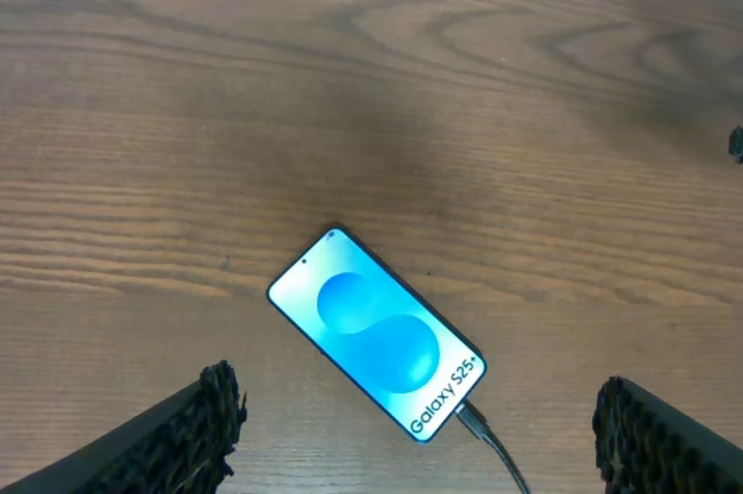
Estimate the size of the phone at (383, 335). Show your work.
True size: about 15.5 cm
Edge pixels: (299, 258), (458, 405)
Size in pixels = sqrt((458 - 299)^2 + (405 - 258)^2) = 217 px
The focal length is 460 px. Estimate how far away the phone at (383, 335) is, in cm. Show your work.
Distance from the camera = focal length * true size / size in pixels = 460 * 15.5 / 217 = 32.9 cm
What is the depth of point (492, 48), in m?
0.423
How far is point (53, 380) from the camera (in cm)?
29.7
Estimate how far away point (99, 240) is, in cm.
32.6
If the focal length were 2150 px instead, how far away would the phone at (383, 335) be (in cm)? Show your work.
Distance from the camera = focal length * true size / size in pixels = 2150 * 15.5 / 217 = 153.6 cm
